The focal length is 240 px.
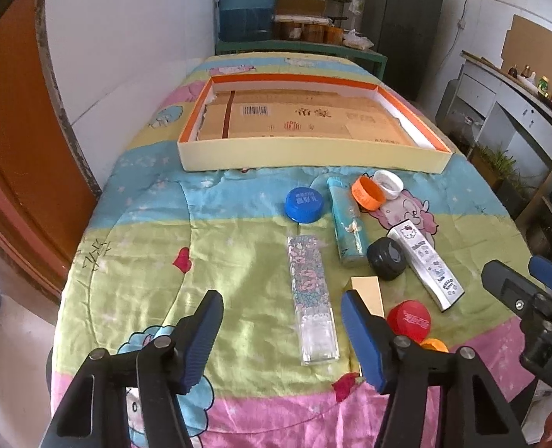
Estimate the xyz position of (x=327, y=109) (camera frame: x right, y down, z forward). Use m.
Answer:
(0.072, -0.164, 0.305)

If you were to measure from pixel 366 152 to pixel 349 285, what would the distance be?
0.458 feet

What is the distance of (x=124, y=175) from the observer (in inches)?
8.42

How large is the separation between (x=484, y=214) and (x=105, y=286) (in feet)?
1.253

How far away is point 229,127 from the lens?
260 mm

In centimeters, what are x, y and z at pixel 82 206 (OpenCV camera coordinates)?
(-19.4, -2.0, 17.9)

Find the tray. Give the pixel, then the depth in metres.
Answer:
(308, 160), 0.218 metres

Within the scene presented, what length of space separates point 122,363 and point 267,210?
5.79 inches

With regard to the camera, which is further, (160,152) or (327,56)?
(327,56)

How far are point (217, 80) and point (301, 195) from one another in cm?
29.0

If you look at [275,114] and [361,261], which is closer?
[361,261]

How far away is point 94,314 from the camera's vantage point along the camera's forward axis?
12.1 centimetres

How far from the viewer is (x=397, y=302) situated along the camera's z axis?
0.457 feet

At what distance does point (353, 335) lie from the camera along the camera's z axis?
0.091m

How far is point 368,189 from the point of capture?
0.190 m

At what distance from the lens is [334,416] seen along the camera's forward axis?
0.314 feet

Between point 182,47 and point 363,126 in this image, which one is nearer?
point 363,126

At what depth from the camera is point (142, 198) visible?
0.192 metres

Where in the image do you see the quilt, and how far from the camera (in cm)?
(216, 256), 15.8 cm
